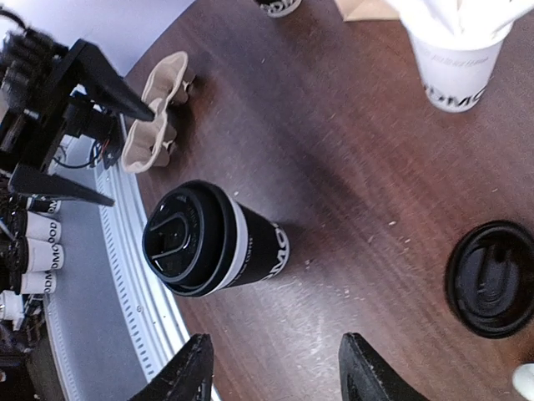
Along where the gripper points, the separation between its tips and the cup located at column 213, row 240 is 93 mm.
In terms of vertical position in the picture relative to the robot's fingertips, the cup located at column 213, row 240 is further up.
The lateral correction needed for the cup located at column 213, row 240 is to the left.
